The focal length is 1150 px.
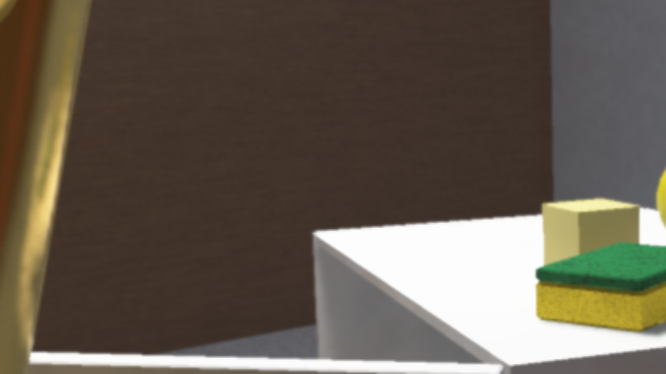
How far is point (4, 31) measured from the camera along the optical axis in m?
0.375

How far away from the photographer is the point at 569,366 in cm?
46.9

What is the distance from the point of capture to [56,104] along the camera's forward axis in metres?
0.391

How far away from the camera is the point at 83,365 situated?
0.509m

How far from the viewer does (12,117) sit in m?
0.379
